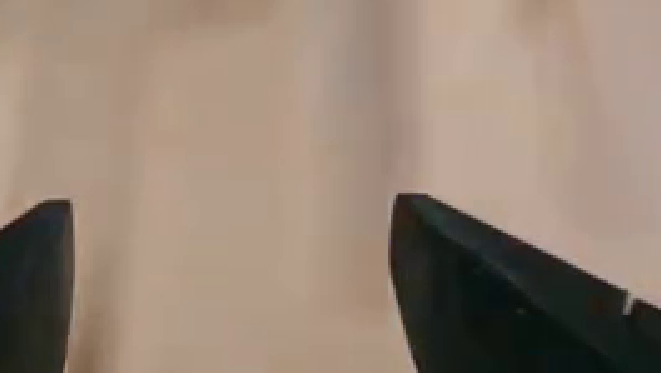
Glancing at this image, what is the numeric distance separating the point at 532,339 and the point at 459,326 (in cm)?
1.3

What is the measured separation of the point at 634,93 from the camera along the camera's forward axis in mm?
280

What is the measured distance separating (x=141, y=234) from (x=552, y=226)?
0.128m

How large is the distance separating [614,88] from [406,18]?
2.74 inches

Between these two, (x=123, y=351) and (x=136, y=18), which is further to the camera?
(x=136, y=18)

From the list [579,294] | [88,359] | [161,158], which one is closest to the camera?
[579,294]

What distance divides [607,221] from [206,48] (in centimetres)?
14.2

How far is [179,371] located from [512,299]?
0.622ft

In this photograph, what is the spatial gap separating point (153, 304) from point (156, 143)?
57mm

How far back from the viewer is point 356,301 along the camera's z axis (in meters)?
0.260

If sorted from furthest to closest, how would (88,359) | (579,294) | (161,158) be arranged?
1. (161,158)
2. (88,359)
3. (579,294)

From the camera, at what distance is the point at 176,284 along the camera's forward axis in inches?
10.43

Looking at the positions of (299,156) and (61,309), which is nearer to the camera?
(61,309)

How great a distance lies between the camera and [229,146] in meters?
0.282

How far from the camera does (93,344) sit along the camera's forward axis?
25.9cm

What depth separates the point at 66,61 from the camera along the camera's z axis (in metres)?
0.299

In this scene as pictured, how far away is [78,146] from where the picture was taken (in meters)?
0.286

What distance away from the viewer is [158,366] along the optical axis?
0.837ft

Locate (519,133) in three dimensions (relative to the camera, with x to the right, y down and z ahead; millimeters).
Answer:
(58, -18, 278)

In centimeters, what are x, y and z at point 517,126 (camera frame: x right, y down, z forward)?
(5.8, -2.0, 27.9)

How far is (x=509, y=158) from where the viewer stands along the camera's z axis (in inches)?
10.81

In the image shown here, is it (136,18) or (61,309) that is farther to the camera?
(136,18)

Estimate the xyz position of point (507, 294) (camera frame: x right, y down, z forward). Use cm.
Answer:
(1.6, 1.0, 8.3)
